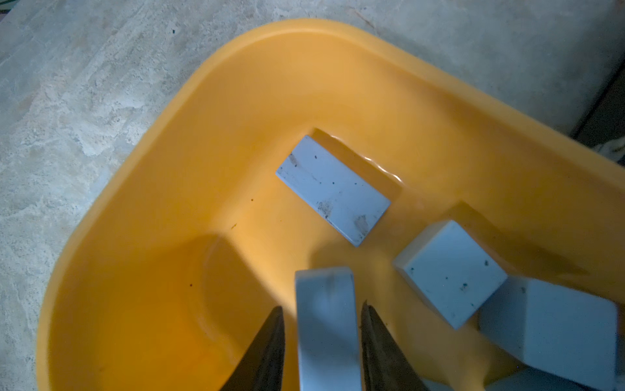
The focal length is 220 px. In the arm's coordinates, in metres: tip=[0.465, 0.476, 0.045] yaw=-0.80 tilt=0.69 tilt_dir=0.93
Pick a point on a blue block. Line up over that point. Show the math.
Blue block: pixel (343, 198)
Going straight down, the gripper lands at: (318, 318)
Offset right in the image: about 0.011 m
Offset up in the image: about 0.051 m
Image right, in the arm's axes = (cos(yaw), sin(yaw)) = (cos(-0.80), sin(-0.80)) = (0.697, -0.717)
Image up, in the arm's axes = (-sin(yaw), cos(yaw)) = (0.717, 0.697)
Move = offset right * image right + offset up * image up = 0.011 * (0.697, -0.717) + 0.051 * (0.717, 0.697) = (0.044, 0.028) m
New position = tip + move = (0.465, 0.476) + (0.044, 0.028) = (0.509, 0.504) m
Distance to move = sqrt(0.044^2 + 0.028^2) = 0.052 m
Lined up before moving (within 0.02 m)? 0.052 >= 0.02, so no
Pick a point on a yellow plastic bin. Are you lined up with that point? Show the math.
Yellow plastic bin: pixel (189, 245)
Going straight down, the gripper lands at: (318, 318)
Offset right in the image: about -0.082 m
Offset up in the image: about 0.028 m
Image right, in the arm's axes = (cos(yaw), sin(yaw)) = (cos(-0.80), sin(-0.80)) = (0.697, -0.717)
Image up, in the arm's axes = (-sin(yaw), cos(yaw)) = (0.717, 0.697)
Move = offset right * image right + offset up * image up = -0.082 * (0.697, -0.717) + 0.028 * (0.717, 0.697) = (-0.037, 0.078) m
New position = tip + move = (0.465, 0.476) + (-0.037, 0.078) = (0.428, 0.554) m
Distance to move = sqrt((-0.037)^2 + 0.078^2) = 0.086 m
Lined up (within 0.02 m)? 0.086 >= 0.02, so no
